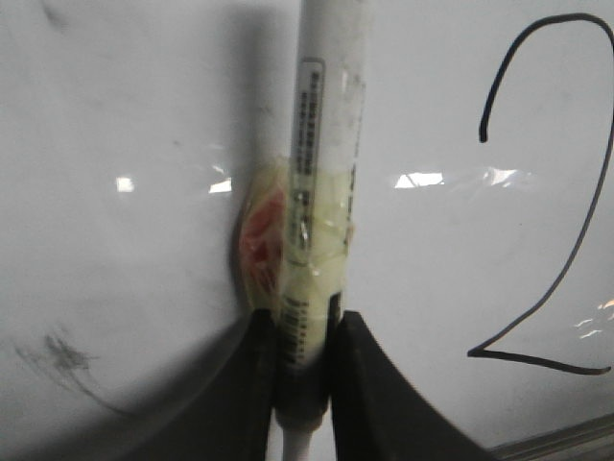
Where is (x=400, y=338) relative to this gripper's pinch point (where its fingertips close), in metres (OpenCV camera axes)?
(0.029, 0.006, 0.028)

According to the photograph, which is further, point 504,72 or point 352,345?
point 504,72

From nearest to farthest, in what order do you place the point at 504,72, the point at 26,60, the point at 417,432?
the point at 417,432 → the point at 26,60 → the point at 504,72

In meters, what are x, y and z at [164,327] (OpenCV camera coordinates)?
(-0.034, 0.028, 0.114)

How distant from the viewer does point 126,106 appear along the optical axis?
101 mm

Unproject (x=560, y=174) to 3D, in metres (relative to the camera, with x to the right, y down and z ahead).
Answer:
(0.083, -0.012, 0.157)

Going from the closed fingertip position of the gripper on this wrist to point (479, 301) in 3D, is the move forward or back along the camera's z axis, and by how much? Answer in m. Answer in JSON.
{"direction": "forward", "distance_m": 0.037}

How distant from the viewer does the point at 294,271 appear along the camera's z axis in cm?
9.6

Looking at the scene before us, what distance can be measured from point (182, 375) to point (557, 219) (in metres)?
0.128

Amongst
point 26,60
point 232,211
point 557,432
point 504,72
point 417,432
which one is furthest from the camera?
point 557,432

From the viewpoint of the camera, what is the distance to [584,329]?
0.178 meters

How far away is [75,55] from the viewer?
96 mm

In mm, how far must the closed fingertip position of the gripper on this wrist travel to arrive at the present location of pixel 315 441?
40

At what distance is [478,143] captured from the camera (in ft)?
0.463

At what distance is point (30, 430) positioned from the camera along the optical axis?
0.354ft

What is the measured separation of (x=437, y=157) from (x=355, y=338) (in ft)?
0.209

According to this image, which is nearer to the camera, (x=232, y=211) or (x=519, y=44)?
(x=232, y=211)

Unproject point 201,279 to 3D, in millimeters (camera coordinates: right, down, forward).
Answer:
(-26, 17, 116)

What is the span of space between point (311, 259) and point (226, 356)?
0.149 ft

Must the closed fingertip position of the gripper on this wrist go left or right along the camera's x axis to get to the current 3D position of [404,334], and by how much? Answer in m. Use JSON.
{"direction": "right", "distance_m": 0.030}

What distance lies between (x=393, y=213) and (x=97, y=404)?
3.51 inches

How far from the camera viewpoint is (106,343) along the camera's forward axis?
0.110 m

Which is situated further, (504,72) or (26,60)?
(504,72)

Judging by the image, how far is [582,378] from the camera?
7.26 inches

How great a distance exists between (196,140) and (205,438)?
6.5 centimetres

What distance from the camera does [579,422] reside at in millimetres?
190
